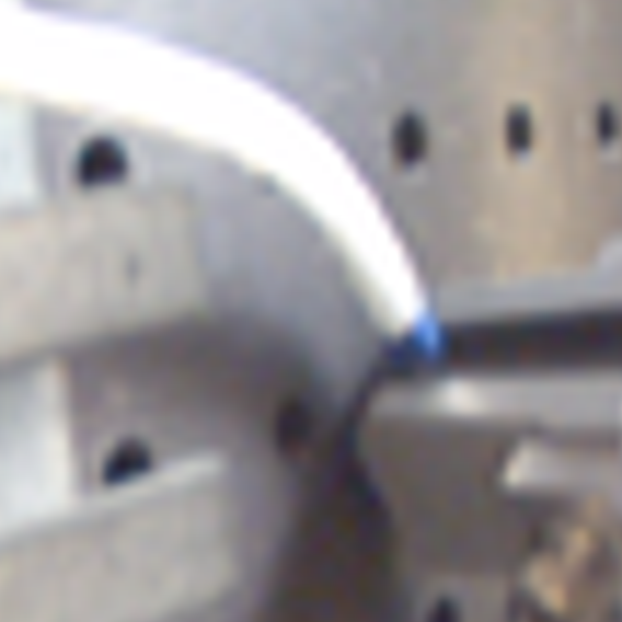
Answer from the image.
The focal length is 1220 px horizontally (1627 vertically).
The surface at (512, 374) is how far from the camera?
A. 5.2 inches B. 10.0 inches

A.

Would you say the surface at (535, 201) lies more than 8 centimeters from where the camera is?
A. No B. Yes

B.

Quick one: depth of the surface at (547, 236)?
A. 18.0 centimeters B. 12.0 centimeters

A.

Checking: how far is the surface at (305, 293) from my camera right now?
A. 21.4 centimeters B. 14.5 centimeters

B.

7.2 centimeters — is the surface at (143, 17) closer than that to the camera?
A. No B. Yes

A.

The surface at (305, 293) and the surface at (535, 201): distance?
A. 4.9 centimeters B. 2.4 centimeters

A.

